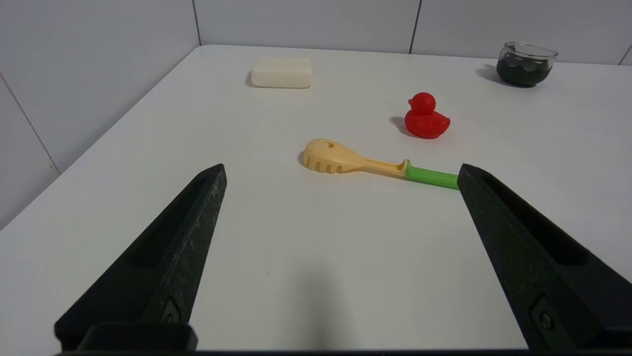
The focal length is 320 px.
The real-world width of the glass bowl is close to 76 mm.
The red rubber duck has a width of 36 mm.
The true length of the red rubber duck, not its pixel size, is 53 mm.
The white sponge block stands 25 mm high.
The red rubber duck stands 41 mm high.
